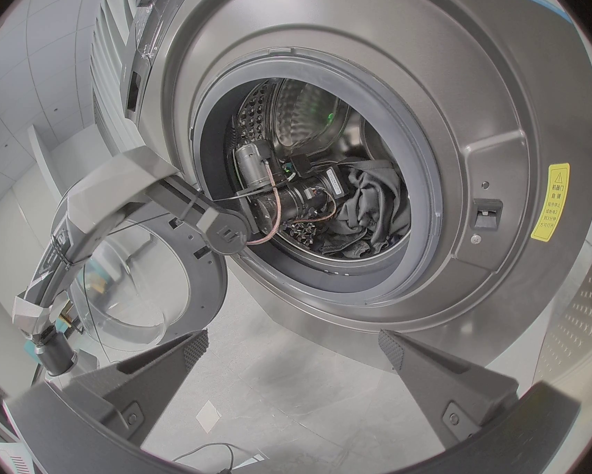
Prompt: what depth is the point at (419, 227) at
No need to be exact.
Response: 124 mm

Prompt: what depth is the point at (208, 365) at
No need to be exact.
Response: 574 mm

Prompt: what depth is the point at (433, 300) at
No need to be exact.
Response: 159 mm

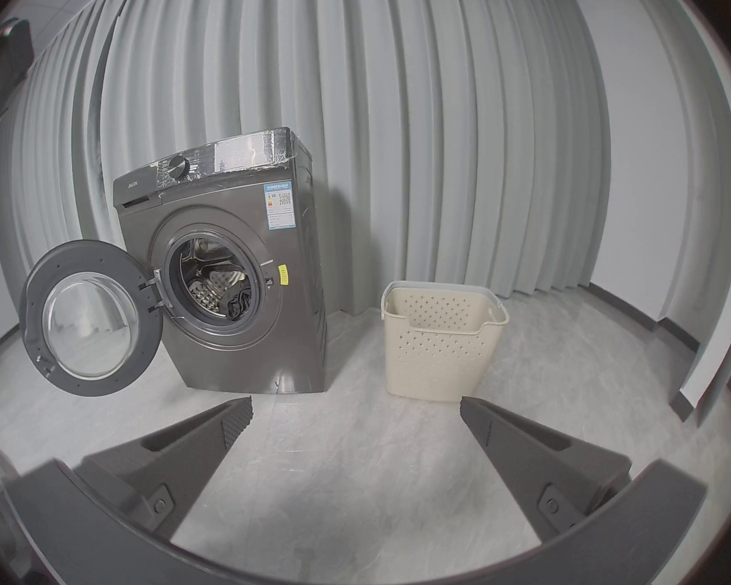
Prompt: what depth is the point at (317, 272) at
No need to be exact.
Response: 786 mm

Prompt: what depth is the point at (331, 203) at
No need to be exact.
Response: 1039 mm

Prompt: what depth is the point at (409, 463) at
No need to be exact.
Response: 531 mm

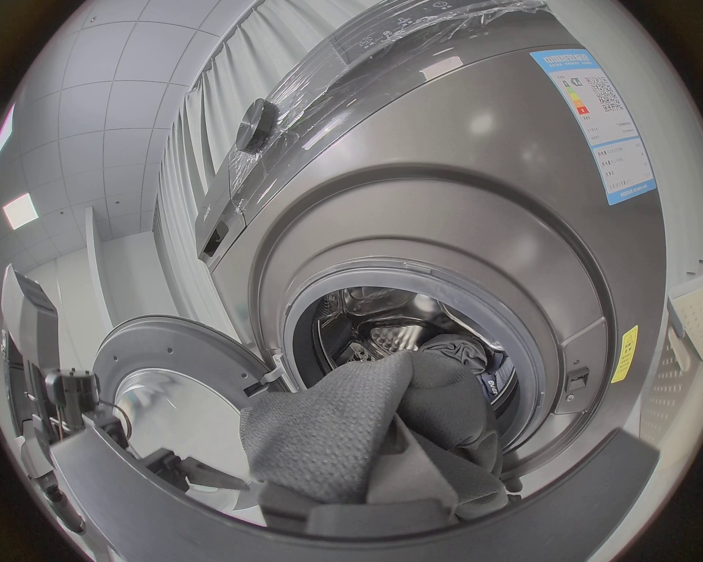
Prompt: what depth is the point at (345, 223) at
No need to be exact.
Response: 157 mm

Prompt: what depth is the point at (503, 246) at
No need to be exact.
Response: 104 mm

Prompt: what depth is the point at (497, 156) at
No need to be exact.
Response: 85 mm

